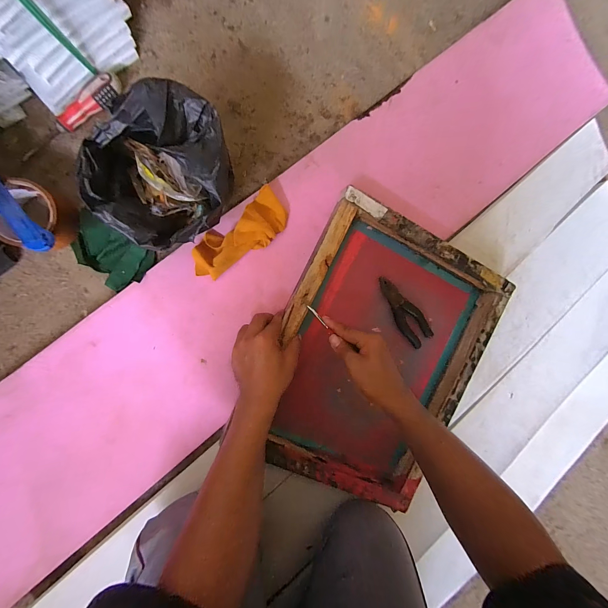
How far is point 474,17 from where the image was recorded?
502mm

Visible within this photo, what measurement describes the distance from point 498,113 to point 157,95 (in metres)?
0.576

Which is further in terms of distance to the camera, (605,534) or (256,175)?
(605,534)

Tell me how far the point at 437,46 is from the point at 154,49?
1.559 feet

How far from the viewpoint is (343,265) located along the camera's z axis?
0.490 metres

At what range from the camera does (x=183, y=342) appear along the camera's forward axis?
18.05 inches

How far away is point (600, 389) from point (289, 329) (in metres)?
0.670

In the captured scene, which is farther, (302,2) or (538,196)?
(538,196)

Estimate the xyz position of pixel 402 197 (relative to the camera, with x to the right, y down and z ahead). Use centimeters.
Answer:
(17.8, -19.2, 50.6)

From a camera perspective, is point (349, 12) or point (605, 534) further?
point (605, 534)

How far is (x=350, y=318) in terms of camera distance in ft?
1.652

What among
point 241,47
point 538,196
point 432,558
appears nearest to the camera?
point 241,47

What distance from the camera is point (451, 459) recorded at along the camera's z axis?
352 mm

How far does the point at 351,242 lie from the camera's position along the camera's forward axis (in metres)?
0.489

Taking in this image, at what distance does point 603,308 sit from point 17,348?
106.3cm

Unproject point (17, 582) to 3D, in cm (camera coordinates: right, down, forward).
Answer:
(-42.9, 41.8, 42.2)

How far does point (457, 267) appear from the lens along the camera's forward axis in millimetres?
490

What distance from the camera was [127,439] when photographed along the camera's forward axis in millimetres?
456

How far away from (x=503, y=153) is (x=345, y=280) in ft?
1.276

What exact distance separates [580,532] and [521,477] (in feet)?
0.806

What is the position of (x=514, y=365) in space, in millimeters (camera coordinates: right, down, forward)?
(415, 121, 556)

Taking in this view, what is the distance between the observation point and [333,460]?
1.619ft

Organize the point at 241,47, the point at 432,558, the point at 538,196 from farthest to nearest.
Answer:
1. the point at 432,558
2. the point at 538,196
3. the point at 241,47
